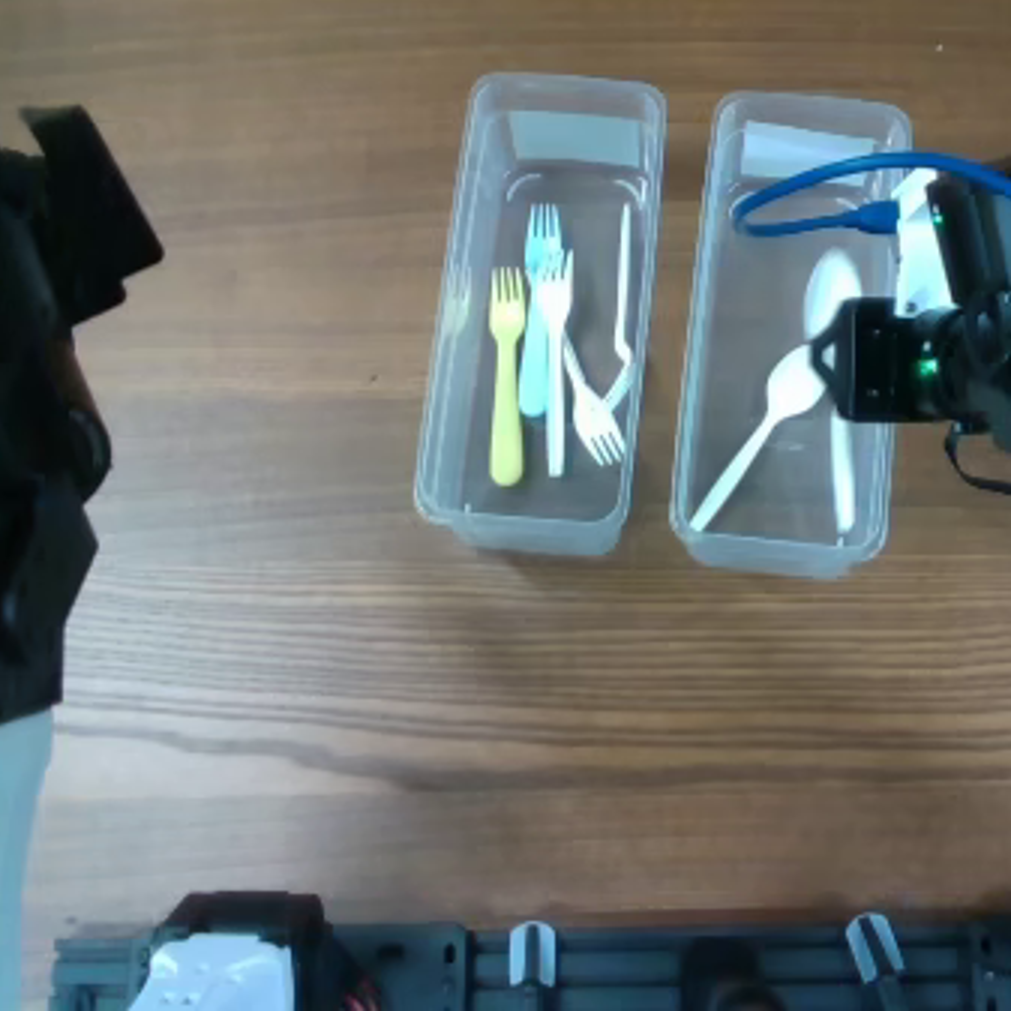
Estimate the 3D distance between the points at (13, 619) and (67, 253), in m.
0.185
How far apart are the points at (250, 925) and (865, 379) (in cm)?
41.7
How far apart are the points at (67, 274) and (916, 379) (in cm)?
40.6
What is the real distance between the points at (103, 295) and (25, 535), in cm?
16.9
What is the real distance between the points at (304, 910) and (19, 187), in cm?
38.9
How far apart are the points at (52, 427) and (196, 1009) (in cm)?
30.8
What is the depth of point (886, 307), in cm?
72.3
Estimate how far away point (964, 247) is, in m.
0.636
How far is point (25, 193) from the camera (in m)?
0.491
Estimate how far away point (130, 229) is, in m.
0.541
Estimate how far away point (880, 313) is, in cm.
72.2
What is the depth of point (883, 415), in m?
0.731
